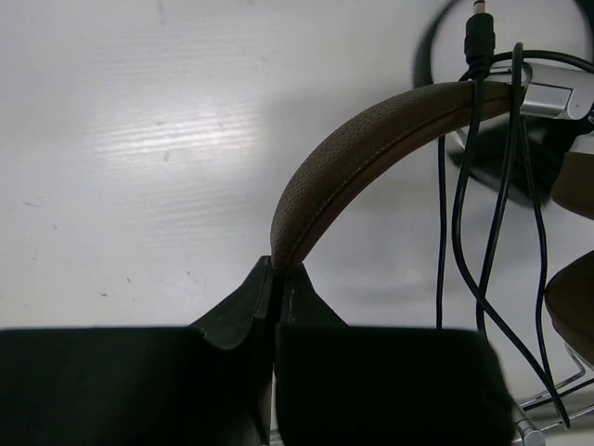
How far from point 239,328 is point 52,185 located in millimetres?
278

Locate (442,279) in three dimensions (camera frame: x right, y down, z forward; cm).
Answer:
(12.8, 4.7, 32.1)

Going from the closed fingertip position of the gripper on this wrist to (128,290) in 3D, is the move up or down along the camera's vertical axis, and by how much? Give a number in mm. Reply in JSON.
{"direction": "down", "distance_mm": 38}

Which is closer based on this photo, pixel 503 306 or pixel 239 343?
pixel 239 343

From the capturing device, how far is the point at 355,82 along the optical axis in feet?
0.909

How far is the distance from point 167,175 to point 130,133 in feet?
0.135

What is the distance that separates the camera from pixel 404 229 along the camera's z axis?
1.016 feet

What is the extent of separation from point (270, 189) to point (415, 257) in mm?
139

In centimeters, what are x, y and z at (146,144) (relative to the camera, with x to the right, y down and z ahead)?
(-11.6, -6.3, 28.0)

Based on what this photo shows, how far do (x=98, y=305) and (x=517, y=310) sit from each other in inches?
14.83

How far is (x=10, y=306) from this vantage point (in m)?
0.308

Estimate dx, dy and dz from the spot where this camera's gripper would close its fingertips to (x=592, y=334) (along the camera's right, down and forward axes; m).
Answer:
(0.135, 0.031, 0.008)

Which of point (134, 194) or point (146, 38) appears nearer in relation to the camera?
point (146, 38)

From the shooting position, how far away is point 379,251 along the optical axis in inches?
12.34

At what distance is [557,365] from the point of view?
0.354m

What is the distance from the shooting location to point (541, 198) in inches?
11.76

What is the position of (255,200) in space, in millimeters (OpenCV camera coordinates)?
(-33, -21, 296)

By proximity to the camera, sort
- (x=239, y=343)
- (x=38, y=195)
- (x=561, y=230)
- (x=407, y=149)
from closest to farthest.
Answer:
(x=239, y=343) → (x=407, y=149) → (x=38, y=195) → (x=561, y=230)

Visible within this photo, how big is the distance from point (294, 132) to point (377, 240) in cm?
11.3

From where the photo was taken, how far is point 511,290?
0.330 metres

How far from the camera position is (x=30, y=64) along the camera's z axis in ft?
0.858

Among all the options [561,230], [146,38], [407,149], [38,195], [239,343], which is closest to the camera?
[239,343]

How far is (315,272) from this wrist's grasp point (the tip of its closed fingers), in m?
0.169

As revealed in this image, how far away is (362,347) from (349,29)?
28.3 centimetres

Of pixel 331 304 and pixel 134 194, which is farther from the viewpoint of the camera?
pixel 331 304

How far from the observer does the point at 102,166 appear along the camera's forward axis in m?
0.283

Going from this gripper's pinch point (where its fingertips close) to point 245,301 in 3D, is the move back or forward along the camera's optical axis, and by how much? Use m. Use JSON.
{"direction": "back", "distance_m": 0.051}
